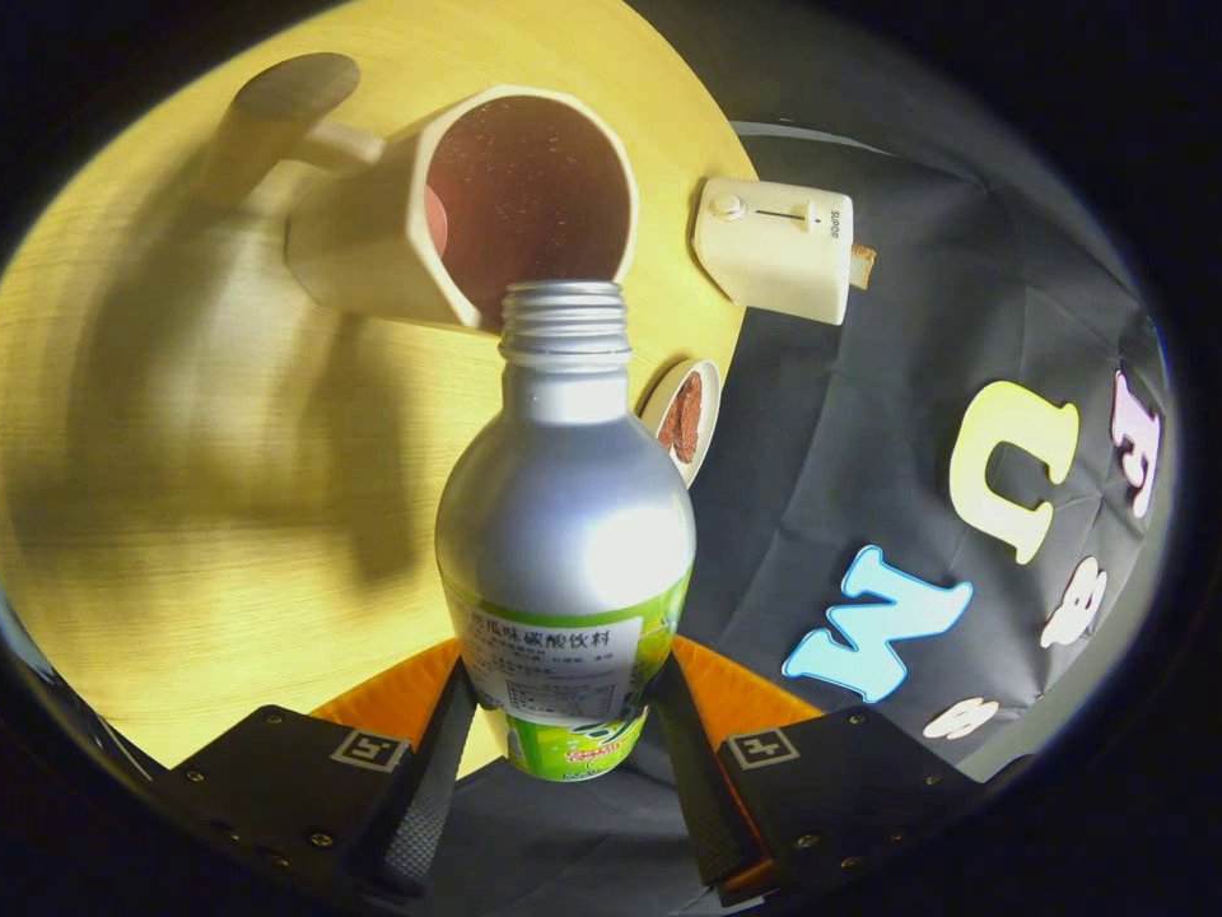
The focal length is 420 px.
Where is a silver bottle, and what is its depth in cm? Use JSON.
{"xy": [564, 511], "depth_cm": 8.0}
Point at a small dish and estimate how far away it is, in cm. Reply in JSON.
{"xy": [654, 412], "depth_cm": 39.8}
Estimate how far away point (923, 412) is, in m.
0.498
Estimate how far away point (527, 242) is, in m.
0.143
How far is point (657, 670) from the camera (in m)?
0.108
